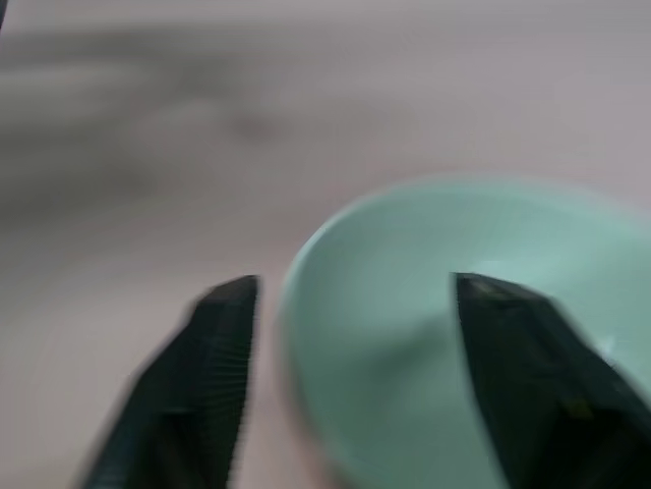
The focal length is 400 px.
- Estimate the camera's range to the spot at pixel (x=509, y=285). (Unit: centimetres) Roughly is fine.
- 9 centimetres
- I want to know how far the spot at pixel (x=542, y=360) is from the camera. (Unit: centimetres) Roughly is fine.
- 7 centimetres
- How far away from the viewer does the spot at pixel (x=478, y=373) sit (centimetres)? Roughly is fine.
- 9 centimetres
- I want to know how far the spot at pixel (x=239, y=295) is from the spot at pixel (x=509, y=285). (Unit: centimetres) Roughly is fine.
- 6 centimetres
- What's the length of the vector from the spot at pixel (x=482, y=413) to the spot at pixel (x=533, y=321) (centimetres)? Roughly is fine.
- 3 centimetres
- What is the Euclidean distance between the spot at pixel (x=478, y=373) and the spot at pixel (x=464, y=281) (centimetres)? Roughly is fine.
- 2 centimetres
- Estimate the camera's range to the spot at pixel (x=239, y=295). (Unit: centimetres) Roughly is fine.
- 8 centimetres
